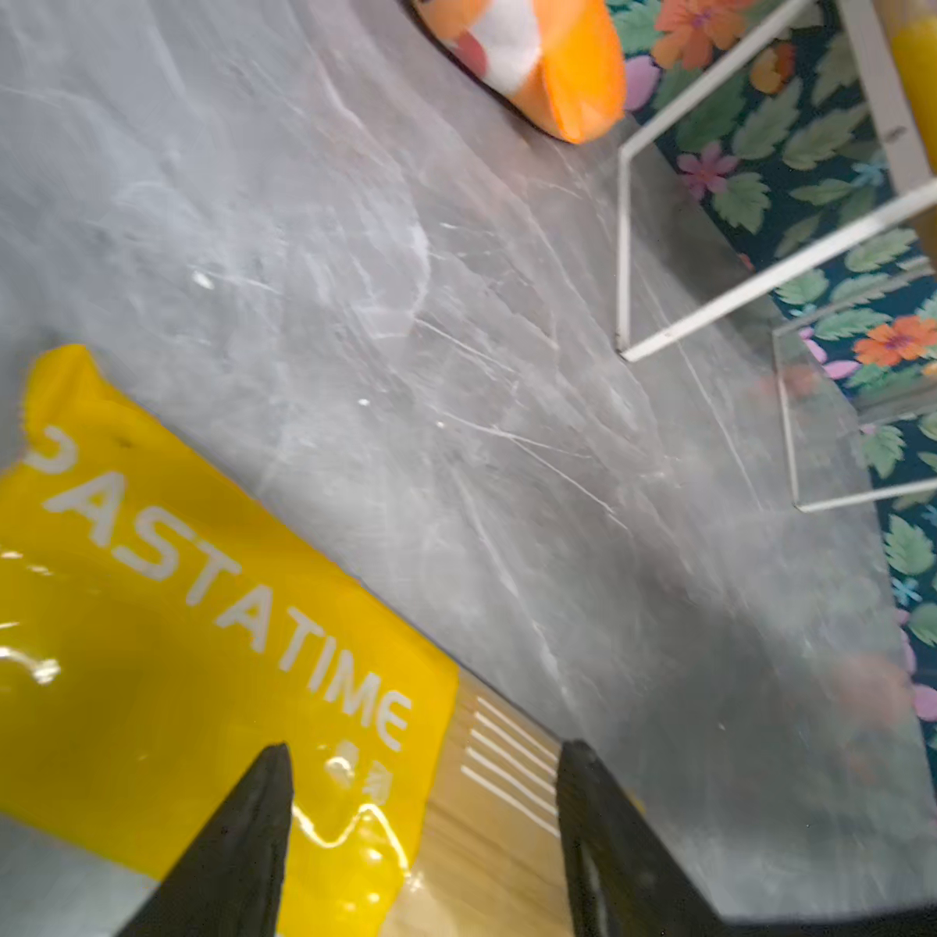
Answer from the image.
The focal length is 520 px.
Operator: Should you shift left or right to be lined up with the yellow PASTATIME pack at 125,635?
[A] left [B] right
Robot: A
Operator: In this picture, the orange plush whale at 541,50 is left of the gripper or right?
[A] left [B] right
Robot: B
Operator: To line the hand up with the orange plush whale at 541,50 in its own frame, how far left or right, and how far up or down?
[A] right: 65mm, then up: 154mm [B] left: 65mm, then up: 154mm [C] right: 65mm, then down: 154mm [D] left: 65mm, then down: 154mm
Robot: A
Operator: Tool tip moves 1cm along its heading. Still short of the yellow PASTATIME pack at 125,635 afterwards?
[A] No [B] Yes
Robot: B
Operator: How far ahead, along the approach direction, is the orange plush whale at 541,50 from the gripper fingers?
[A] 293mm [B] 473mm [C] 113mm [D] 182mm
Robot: A
